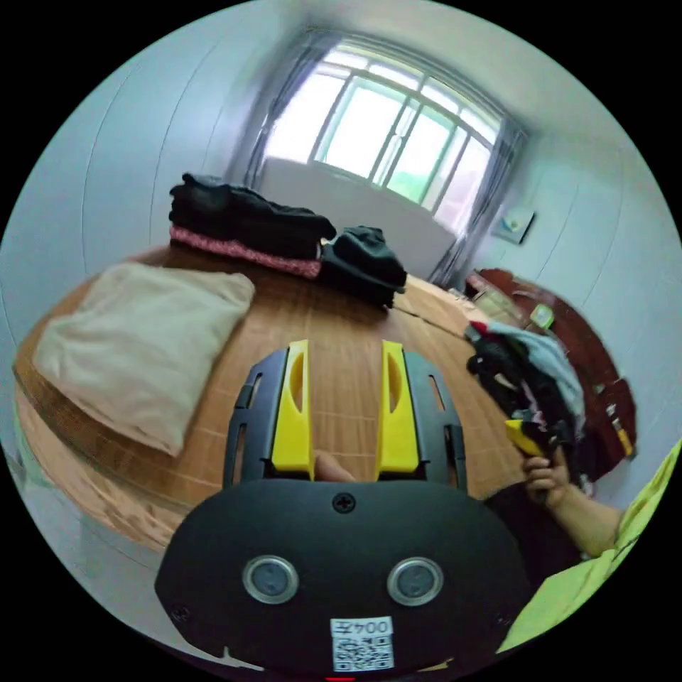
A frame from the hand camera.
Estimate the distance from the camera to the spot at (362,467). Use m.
roughly 0.31 meters
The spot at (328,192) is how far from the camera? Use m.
roughly 2.14 meters
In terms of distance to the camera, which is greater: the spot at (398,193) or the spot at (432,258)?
the spot at (432,258)
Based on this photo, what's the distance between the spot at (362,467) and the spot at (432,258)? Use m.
roughly 3.27 meters
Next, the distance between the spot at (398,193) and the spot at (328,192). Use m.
roughly 0.96 meters
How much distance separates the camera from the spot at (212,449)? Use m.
roughly 0.24 meters
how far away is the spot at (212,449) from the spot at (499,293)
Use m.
roughly 2.85 meters
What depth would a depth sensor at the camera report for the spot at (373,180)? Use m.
roughly 2.15 meters
